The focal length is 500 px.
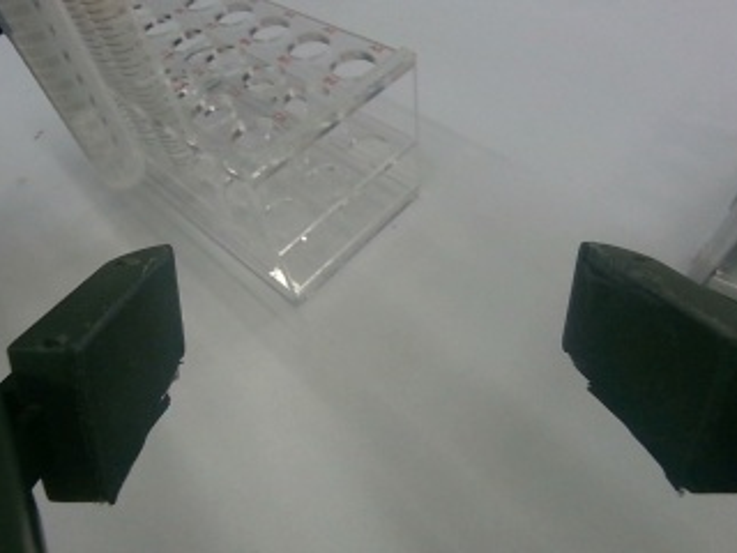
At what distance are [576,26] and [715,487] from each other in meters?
0.298

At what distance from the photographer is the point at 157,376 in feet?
0.278

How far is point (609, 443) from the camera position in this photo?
16.7 cm

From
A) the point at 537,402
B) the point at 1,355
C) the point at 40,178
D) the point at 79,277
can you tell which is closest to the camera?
the point at 537,402

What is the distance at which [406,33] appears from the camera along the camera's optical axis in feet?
1.036

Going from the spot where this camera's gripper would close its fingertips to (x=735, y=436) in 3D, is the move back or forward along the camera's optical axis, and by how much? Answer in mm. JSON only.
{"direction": "back", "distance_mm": 43}

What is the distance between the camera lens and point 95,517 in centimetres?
16.6

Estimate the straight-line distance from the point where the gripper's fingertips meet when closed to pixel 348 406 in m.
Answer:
0.081

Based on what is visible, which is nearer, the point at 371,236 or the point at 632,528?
the point at 632,528

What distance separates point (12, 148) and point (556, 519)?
34.0 centimetres

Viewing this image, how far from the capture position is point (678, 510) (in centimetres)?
15.5

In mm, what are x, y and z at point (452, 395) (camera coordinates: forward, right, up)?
(181, 30, -42)

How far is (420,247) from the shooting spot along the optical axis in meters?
0.220

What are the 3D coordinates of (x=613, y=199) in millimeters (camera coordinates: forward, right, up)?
(225, 107, 34)

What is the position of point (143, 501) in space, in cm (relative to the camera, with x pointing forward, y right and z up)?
(16.8, -7.8, -7.8)

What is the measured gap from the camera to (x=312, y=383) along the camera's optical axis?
18.8cm

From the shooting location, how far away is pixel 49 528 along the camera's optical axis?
0.165 metres

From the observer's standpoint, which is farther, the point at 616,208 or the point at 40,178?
the point at 40,178

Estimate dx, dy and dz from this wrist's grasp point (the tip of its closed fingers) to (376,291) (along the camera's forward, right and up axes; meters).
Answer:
(0.096, 0.001, 0.000)

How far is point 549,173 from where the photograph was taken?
23.7 centimetres

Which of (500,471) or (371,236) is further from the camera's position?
(371,236)

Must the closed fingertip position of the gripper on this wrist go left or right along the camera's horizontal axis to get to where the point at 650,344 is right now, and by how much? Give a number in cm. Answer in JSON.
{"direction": "right", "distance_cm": 4.1}

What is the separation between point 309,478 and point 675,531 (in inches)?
4.40

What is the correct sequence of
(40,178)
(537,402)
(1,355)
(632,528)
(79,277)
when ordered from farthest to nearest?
(40,178) → (79,277) → (1,355) → (537,402) → (632,528)

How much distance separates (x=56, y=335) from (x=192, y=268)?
16.4cm

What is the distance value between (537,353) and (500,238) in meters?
0.055

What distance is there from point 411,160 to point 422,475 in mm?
146
